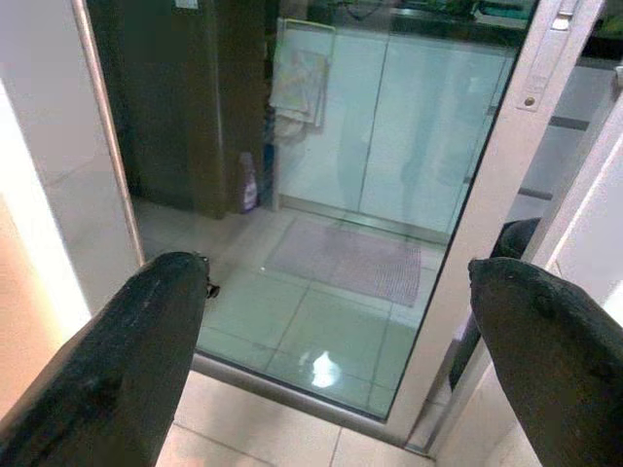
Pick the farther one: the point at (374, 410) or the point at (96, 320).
The point at (374, 410).
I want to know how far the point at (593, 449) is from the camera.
6.3 cm.
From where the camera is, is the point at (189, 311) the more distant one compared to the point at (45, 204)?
No.
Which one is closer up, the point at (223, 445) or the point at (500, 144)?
The point at (500, 144).
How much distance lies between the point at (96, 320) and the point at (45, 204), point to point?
64.8 cm.
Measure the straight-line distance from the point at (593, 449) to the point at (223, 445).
91.8 cm.
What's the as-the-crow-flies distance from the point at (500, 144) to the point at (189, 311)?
47.1 cm.
